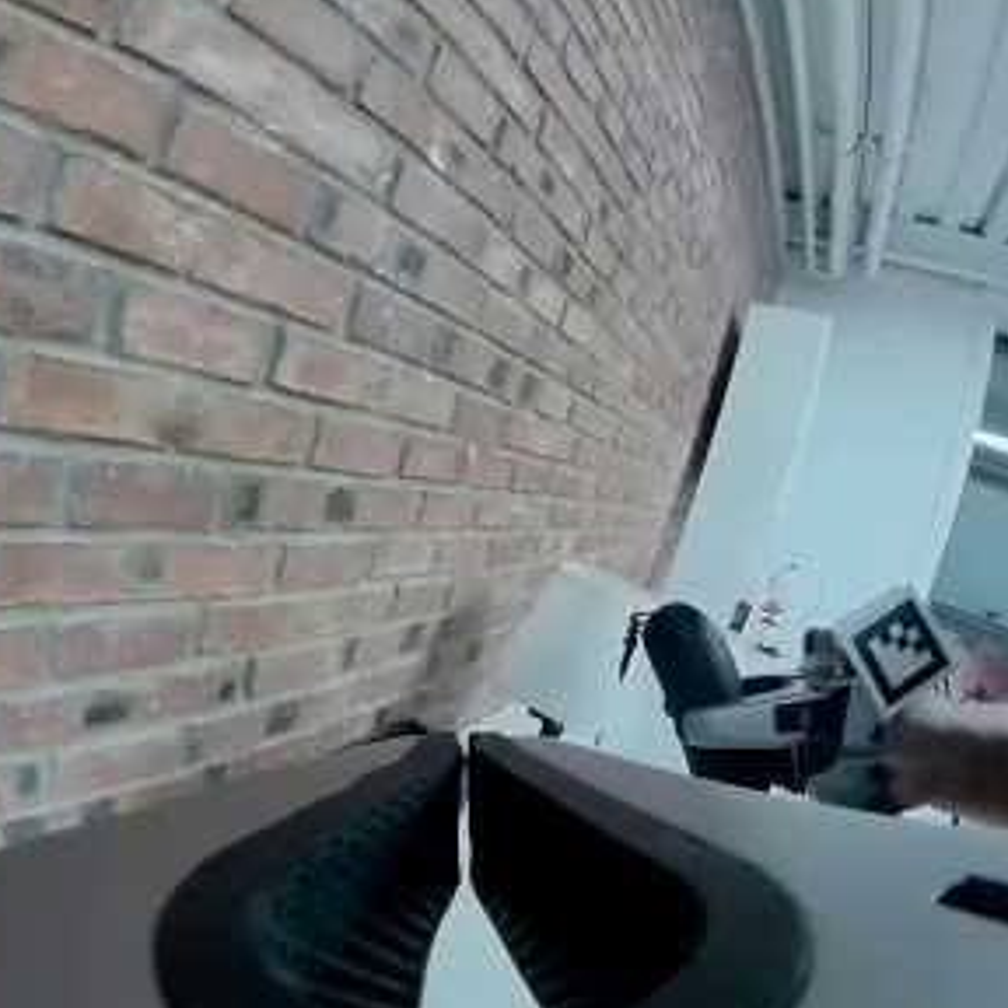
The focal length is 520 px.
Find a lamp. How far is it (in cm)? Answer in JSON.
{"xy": [561, 656], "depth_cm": 64.5}
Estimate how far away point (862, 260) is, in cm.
210.1
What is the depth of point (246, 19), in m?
0.281
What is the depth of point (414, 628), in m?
0.666
